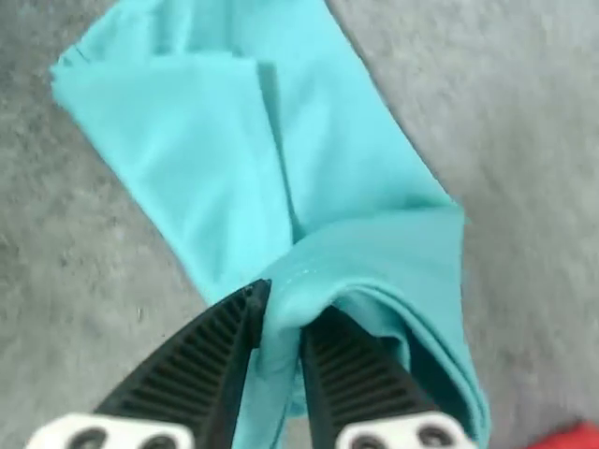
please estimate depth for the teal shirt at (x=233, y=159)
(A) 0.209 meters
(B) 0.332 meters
A
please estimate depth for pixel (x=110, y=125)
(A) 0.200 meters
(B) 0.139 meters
A
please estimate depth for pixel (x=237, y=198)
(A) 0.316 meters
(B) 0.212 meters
B
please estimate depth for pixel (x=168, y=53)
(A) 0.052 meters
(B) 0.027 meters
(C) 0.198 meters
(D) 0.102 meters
C
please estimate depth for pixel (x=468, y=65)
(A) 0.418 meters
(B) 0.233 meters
B
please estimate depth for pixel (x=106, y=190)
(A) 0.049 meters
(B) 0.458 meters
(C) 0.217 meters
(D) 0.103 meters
C
